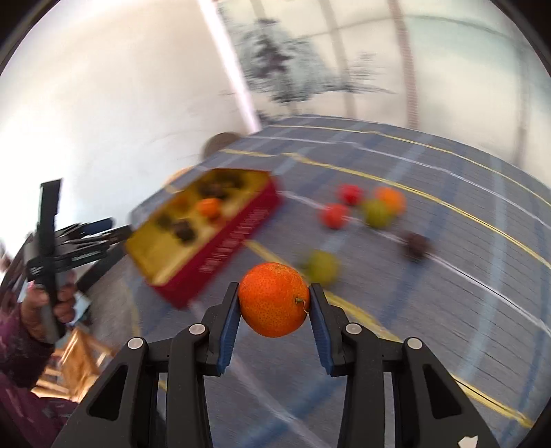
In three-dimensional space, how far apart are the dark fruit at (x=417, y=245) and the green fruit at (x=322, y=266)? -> 10.6 centimetres
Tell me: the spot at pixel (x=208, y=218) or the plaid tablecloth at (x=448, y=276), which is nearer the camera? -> the plaid tablecloth at (x=448, y=276)
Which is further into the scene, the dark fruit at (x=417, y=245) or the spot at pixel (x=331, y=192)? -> the spot at pixel (x=331, y=192)
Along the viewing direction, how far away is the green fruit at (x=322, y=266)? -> 19.4 centimetres
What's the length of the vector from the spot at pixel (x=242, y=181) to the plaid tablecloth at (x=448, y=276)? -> 35.2 centimetres
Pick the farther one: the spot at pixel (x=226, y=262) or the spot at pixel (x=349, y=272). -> the spot at pixel (x=226, y=262)
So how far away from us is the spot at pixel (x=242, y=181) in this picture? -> 37.7 centimetres
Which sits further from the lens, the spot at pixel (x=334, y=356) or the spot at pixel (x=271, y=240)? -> the spot at pixel (x=271, y=240)
